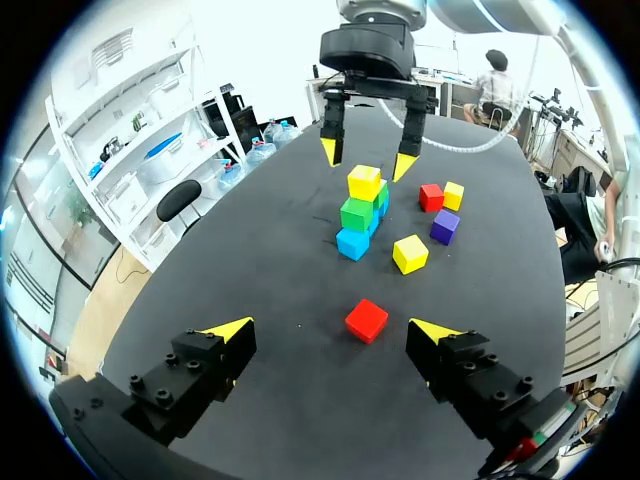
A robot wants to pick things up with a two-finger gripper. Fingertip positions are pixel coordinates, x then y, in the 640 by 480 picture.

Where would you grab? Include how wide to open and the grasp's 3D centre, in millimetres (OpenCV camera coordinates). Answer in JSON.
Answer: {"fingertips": [[346, 311], [387, 339]], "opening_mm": 54, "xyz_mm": [38, 83, 204]}

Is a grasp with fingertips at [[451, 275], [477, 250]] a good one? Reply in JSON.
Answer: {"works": false, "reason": "misses"}

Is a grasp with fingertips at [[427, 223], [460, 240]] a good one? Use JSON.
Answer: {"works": true}

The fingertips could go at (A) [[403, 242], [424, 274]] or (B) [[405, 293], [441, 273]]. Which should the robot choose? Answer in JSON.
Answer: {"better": "A", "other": "misses"}

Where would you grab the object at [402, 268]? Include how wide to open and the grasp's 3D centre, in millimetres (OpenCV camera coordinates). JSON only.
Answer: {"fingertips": [[384, 246], [433, 273]], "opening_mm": 71, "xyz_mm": [96, 19, 245]}

